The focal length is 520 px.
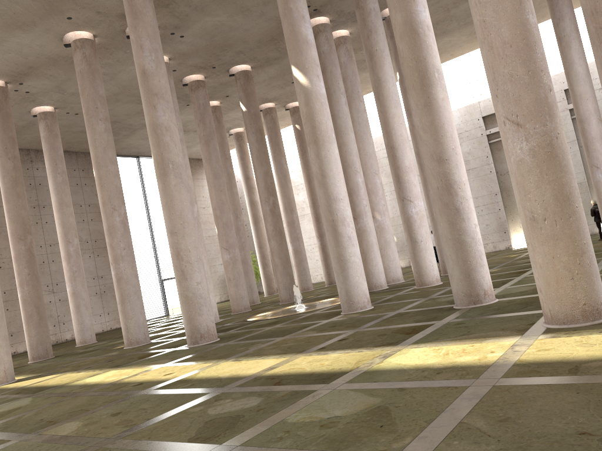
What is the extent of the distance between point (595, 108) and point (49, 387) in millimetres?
19568

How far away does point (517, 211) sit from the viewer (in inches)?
1097

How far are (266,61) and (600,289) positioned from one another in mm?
18734

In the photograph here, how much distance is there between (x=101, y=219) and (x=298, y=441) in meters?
28.6

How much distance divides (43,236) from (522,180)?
26.5 meters

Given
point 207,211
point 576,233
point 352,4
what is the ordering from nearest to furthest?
point 576,233, point 352,4, point 207,211

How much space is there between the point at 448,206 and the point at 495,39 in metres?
3.95

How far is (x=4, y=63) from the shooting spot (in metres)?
18.3

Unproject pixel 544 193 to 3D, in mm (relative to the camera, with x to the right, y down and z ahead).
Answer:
(3220, -423, 6890)

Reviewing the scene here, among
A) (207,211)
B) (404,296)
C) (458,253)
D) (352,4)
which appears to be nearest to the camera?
(458,253)

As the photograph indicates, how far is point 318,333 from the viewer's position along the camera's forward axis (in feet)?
36.0

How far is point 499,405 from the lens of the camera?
14.5 ft

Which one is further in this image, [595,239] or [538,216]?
[595,239]

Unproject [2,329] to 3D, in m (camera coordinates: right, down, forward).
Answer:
(-7.90, 2.76, 13.78)

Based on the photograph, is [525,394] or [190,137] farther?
[190,137]

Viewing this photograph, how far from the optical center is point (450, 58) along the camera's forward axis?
27420mm

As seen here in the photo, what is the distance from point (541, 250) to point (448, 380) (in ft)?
8.46

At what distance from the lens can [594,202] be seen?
824 inches

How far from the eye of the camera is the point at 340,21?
805 inches

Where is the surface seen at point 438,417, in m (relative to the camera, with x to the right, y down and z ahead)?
(1.17, 1.64, 4.43)

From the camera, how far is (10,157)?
19.3 m

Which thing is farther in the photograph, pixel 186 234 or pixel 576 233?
pixel 186 234

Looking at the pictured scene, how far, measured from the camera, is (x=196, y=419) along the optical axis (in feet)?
19.8
